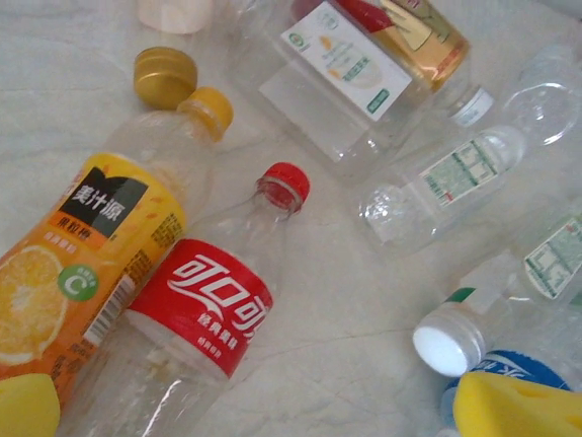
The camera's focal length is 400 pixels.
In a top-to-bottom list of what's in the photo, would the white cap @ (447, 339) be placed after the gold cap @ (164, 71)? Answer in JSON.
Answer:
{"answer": "yes"}
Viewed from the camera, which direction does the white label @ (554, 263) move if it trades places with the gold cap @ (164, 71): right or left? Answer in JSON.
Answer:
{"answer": "left"}
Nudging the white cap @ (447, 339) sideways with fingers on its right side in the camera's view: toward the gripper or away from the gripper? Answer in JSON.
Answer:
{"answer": "toward the gripper"}
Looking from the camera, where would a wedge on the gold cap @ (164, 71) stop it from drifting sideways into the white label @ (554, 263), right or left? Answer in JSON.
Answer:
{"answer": "right"}
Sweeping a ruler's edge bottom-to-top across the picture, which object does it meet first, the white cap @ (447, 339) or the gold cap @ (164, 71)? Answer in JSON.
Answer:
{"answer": "the white cap"}
